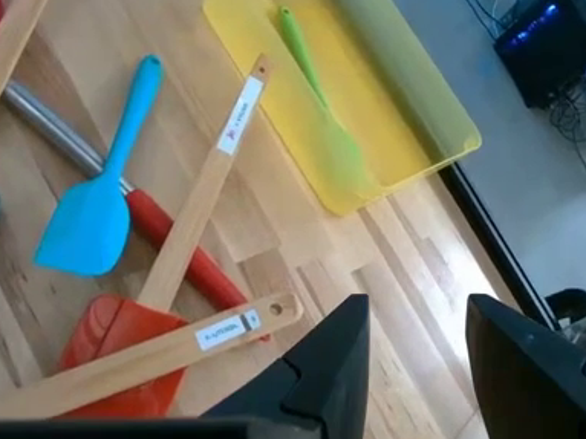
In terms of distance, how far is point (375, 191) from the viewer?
38.7cm

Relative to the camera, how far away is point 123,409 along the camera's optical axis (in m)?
0.283

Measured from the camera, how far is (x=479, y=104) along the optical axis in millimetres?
2435

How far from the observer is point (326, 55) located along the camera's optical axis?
533 millimetres

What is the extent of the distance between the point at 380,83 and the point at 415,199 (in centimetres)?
14.7

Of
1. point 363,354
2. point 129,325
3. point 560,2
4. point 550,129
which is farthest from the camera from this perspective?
point 550,129

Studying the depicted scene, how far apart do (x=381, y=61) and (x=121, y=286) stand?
0.372 metres

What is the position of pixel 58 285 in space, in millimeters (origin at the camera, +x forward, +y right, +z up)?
(312, -132, -38)

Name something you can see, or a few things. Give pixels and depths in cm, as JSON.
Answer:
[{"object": "blue spatula", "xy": [101, 204], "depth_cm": 31.0}, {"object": "red spatula", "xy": [113, 325], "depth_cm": 29.7}]

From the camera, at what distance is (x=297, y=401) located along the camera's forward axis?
0.203ft

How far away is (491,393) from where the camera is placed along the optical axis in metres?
0.084

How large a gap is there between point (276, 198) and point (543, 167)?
2.488m

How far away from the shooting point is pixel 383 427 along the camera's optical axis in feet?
1.204

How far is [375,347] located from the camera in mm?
396

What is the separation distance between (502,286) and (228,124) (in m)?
0.335

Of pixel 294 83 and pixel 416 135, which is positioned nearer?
pixel 294 83

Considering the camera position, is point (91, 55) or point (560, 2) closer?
point (91, 55)

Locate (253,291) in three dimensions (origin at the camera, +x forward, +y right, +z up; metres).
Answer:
(0.368, -0.027, -0.052)
